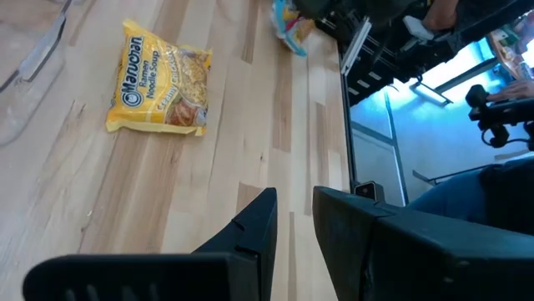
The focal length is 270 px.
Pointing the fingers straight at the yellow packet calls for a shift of 146 mm to the left and 8 mm up.
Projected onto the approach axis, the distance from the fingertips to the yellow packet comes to 240 mm.
